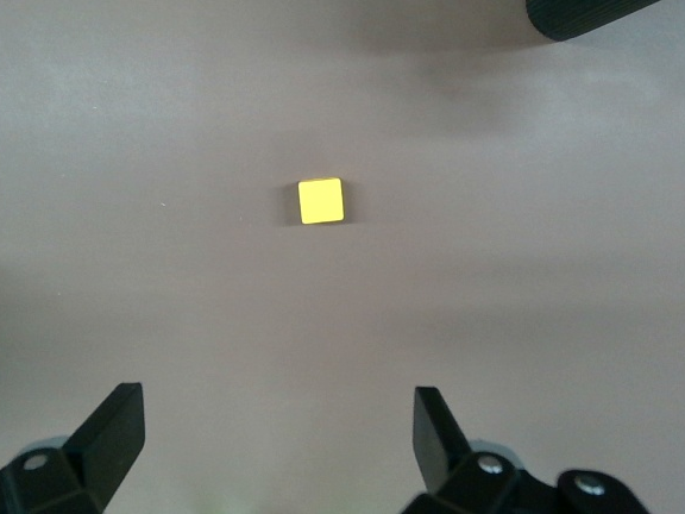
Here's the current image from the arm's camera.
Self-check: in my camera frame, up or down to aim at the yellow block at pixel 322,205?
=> Up.
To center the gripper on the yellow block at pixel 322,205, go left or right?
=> Right.
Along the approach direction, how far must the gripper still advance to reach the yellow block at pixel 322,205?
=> 38.6 centimetres.
